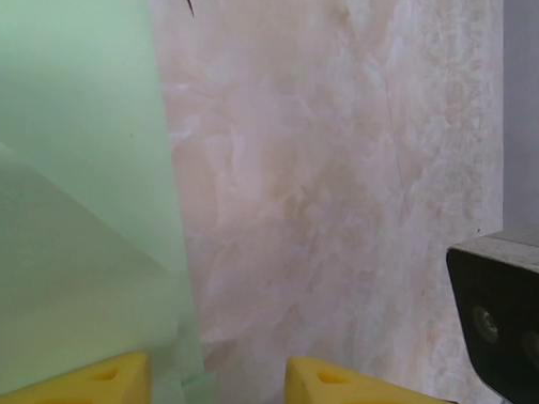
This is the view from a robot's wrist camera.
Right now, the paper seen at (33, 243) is 5 centimeters from the gripper tips.
